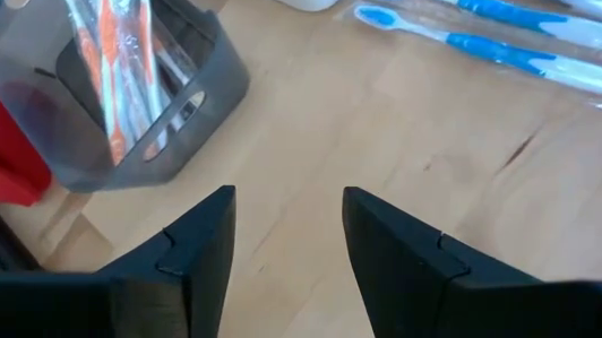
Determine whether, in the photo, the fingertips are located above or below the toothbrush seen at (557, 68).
below
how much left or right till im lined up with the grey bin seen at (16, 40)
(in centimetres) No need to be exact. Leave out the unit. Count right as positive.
-22
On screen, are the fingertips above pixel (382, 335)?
yes
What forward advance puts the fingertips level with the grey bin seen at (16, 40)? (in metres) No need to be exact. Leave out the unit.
0.23
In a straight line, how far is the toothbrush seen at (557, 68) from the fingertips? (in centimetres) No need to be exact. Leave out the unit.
22
